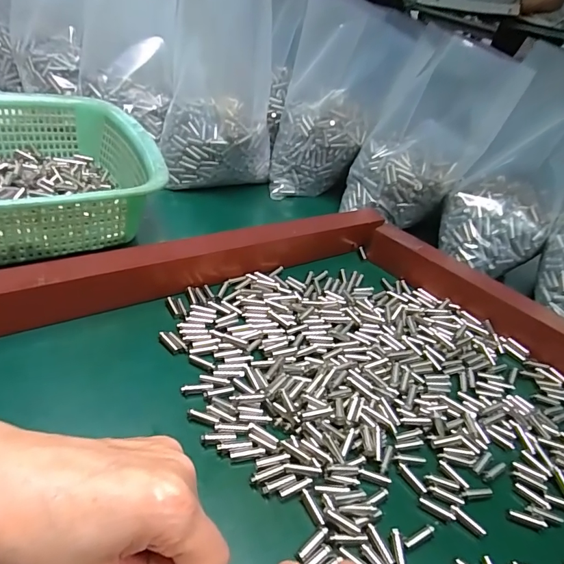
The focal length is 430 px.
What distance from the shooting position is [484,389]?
33.3 centimetres

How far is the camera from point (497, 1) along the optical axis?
146.6 centimetres

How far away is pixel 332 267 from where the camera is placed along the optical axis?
0.432 meters

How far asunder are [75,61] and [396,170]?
1.465ft

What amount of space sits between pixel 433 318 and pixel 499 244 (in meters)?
0.113

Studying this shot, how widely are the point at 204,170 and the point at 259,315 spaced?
0.225m

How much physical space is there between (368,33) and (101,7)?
0.344 meters

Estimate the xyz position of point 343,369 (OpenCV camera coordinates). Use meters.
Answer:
(0.045, 0.064, 0.318)

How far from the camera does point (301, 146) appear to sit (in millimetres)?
522

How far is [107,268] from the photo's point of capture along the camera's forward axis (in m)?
0.318

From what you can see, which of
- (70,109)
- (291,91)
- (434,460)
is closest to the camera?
(434,460)

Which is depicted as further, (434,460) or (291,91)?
(291,91)

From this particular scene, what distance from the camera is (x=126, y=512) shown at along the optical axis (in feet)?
0.515

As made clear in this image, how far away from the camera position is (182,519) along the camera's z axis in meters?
0.162

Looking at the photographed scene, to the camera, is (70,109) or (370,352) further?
(70,109)

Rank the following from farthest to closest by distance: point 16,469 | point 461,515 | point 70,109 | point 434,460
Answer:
point 70,109 > point 434,460 > point 461,515 > point 16,469

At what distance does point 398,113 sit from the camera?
47.4 centimetres

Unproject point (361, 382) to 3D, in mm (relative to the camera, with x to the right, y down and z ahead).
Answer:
(57, 73, 311)

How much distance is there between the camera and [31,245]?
34.5cm

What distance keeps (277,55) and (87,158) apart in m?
0.289

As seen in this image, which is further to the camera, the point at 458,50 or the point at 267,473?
the point at 458,50

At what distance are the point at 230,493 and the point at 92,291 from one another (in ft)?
0.564

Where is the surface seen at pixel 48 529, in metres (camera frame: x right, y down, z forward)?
(-0.082, 0.087, 0.151)
